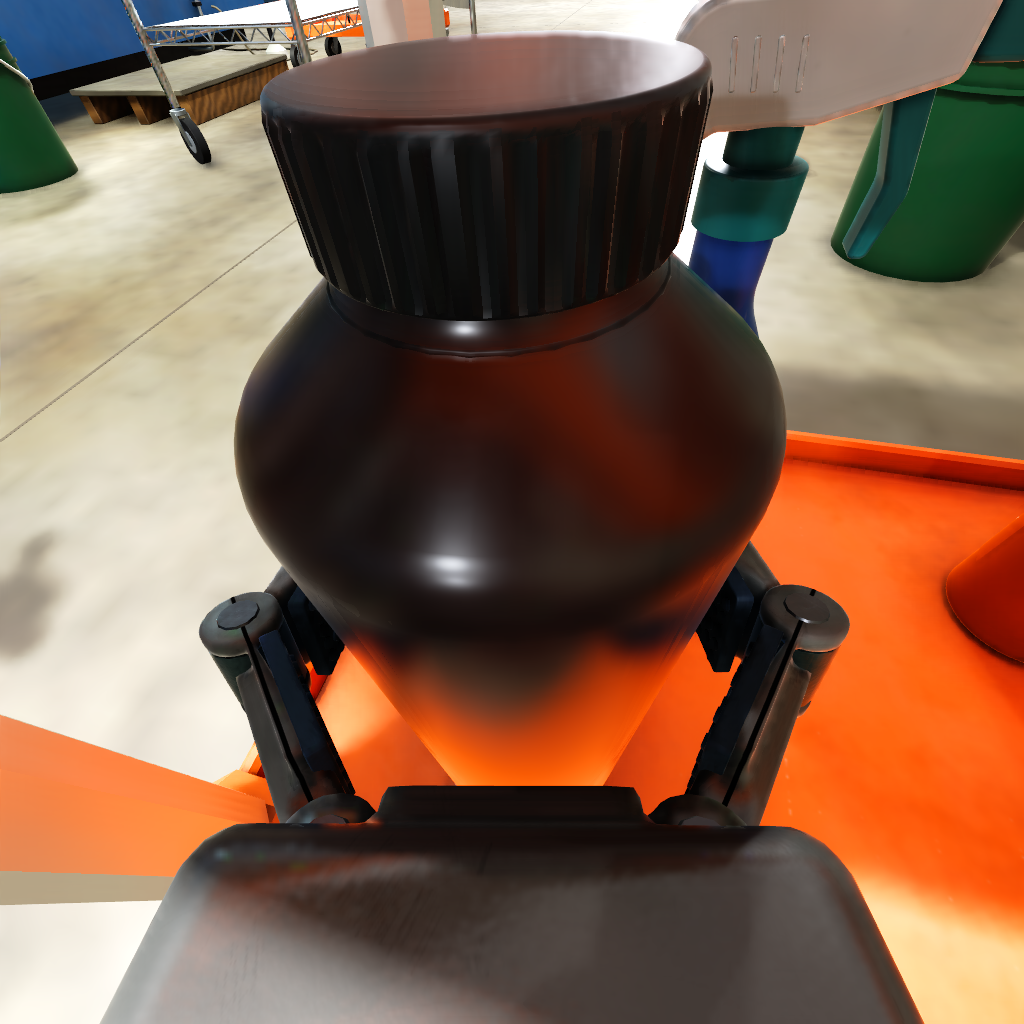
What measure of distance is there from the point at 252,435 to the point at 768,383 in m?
0.072

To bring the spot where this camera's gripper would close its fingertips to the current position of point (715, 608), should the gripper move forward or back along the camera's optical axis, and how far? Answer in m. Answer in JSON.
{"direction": "back", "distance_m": 0.031}

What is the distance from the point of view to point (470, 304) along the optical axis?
0.150 feet

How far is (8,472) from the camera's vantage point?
634mm

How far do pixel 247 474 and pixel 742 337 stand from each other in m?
0.071

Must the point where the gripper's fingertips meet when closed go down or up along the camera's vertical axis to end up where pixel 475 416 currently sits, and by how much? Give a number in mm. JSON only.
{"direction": "up", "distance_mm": 16}

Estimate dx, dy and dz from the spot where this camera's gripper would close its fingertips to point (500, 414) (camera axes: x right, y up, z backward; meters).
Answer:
(-0.003, 0.016, 0.086)

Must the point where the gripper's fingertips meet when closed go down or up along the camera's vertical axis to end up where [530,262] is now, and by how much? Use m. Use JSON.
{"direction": "up", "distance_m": 0.029}

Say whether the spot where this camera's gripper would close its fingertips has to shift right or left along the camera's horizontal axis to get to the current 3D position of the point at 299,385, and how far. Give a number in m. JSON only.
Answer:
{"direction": "left", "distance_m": 0.029}

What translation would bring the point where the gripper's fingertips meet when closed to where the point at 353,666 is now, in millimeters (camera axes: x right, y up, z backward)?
(-99, -89, -153)

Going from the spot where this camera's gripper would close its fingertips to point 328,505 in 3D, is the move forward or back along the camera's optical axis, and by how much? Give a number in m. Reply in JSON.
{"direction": "back", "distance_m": 0.082}

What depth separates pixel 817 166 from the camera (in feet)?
4.005

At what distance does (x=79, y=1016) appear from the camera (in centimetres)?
30.6

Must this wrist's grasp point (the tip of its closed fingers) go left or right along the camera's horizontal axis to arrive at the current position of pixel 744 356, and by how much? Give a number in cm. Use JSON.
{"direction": "right", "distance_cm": 3.0}

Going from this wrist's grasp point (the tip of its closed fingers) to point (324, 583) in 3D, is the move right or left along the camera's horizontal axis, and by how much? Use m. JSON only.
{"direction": "left", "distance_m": 0.025}

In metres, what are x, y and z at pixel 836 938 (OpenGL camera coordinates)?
(0.029, -0.038, -0.042)

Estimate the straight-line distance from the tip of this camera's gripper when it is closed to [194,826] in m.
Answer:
0.155

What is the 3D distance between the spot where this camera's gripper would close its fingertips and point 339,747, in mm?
201

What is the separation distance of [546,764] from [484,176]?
113 millimetres

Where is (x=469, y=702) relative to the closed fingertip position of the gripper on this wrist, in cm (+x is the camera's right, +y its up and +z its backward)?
(-0.9, -2.4, 6.2)
